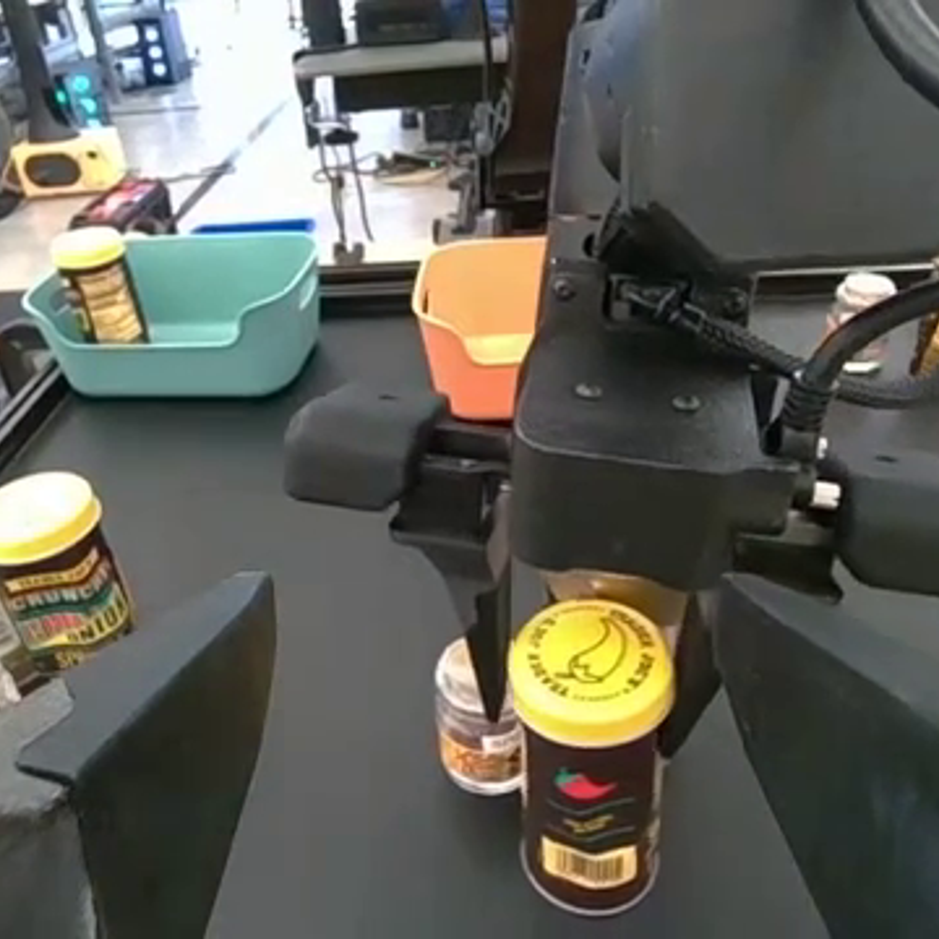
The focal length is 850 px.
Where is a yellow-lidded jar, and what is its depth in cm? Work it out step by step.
Position in the image: (593, 682)
Endpoints: (525, 757), (658, 757)
Span in pixels = 658 − 525 = 133 px
True span ≈ 4.0 cm
Depth = focal length × true span ÷ span in pixels = 850 × 4.0 ÷ 133 = 25.6 cm
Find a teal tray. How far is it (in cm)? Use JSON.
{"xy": [228, 285], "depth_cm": 71.0}
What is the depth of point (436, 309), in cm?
64.5
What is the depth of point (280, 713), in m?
0.39
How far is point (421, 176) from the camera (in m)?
3.57
